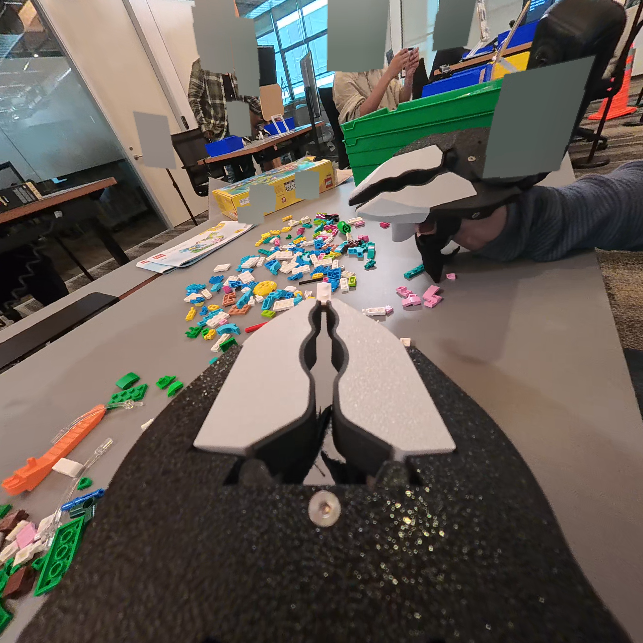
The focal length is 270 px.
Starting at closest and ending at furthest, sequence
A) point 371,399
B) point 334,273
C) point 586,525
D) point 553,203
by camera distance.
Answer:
point 371,399 → point 586,525 → point 553,203 → point 334,273

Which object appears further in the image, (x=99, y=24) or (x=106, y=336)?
(x=99, y=24)

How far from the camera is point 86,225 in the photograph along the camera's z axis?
10.358 feet

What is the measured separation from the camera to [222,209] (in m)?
0.716

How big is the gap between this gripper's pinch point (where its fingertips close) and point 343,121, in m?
2.255

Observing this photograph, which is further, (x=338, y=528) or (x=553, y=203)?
(x=553, y=203)

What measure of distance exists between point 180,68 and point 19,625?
5286mm

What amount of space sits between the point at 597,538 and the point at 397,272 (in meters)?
0.249

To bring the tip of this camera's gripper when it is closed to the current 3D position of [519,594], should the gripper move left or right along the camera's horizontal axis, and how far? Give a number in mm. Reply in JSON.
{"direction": "right", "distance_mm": 29}

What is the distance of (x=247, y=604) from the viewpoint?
3.9 cm

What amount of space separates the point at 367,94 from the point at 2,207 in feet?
6.752

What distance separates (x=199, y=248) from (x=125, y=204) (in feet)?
13.013

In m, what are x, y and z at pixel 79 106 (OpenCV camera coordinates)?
(-2.627, -2.329, 2.929)

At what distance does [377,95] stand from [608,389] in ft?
7.010

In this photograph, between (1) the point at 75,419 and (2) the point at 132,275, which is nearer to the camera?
(1) the point at 75,419

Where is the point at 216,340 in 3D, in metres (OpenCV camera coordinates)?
(-0.112, 0.020, 0.290)

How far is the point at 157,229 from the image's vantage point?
380.9 cm

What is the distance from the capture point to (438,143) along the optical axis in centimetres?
23.6

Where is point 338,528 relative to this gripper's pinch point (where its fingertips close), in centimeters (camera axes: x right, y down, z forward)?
(0.2, 4.6, -9.7)

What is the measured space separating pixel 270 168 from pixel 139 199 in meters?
1.855

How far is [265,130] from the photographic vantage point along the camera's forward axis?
8.988 feet

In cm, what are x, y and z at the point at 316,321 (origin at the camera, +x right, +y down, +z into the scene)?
(-0.2, 0.0, 11.7)

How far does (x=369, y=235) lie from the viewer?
41.2 cm

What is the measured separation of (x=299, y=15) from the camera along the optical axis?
431.9cm

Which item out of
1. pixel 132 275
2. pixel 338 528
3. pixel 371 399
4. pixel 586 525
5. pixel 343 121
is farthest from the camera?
pixel 343 121

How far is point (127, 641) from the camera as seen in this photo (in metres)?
0.036

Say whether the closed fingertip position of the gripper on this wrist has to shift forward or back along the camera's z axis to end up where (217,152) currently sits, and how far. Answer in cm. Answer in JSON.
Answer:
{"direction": "forward", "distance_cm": 229.3}
